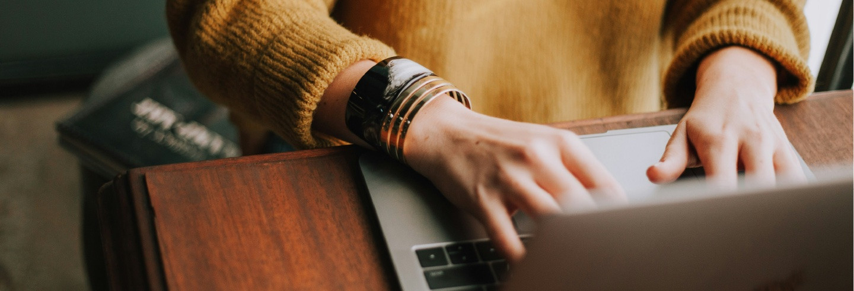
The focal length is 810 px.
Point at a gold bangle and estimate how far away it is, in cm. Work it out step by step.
Position in the image: (417, 108)
Edge pixels: (389, 152), (455, 87)
Size in pixels = √((455 − 389)² + (152 − 87)²) = 93 px
Actual size ≈ 6.0 cm
Distance from the camera = focal length × actual size / size in pixels = 810 × 6.0 / 93 = 52.3 cm
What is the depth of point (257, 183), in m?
0.49
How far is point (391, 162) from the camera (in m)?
0.52
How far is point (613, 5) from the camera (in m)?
0.72
